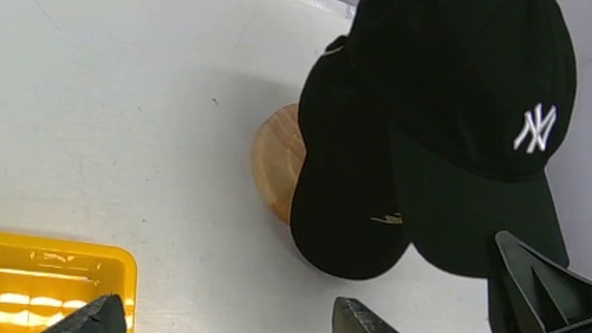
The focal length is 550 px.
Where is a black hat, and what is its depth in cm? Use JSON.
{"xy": [458, 49], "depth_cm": 37.5}
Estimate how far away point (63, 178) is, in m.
0.51
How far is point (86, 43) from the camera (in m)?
0.55
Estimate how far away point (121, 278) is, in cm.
45.2
